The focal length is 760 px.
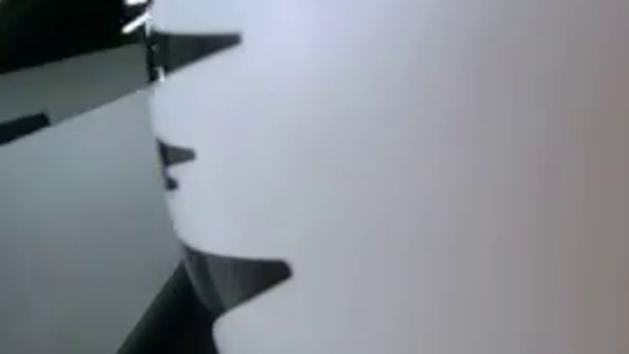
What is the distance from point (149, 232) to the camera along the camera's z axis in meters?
0.774

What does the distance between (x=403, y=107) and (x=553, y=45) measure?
0.011 metres

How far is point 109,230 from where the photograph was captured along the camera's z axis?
0.794 m

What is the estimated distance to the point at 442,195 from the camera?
5.5 cm

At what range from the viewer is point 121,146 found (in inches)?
30.71

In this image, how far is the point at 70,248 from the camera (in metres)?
0.818

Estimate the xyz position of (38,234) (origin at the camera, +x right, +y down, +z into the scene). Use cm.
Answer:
(-27.6, 6.1, 83.3)

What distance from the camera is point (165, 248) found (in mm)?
766

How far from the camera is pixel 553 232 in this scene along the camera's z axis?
0.054 metres

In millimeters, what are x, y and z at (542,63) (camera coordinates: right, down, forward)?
(16, -8, 51)

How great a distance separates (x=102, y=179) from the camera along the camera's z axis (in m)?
0.793

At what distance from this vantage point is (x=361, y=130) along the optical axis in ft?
0.183

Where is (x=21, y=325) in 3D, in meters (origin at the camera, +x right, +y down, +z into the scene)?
(-0.298, 0.155, 0.849)
